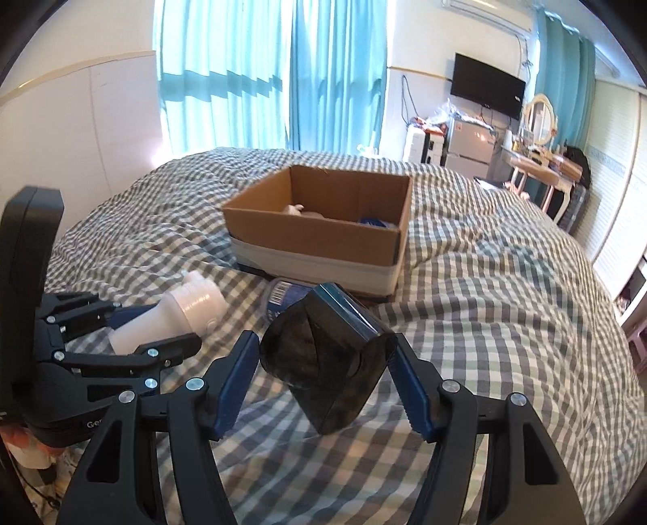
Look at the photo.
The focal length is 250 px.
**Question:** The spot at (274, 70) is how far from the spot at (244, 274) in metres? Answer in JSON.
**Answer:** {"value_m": 2.14}

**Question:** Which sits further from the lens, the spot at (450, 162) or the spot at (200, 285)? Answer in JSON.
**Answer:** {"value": "spot at (450, 162)"}

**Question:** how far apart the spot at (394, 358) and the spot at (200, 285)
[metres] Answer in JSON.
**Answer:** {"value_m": 0.15}

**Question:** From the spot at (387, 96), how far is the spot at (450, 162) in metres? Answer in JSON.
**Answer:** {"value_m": 0.84}

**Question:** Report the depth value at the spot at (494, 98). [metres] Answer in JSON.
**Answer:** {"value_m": 1.41}

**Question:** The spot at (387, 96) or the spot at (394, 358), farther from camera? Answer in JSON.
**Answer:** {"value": "spot at (387, 96)"}

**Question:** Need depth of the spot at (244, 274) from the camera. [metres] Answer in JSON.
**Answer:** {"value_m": 0.30}

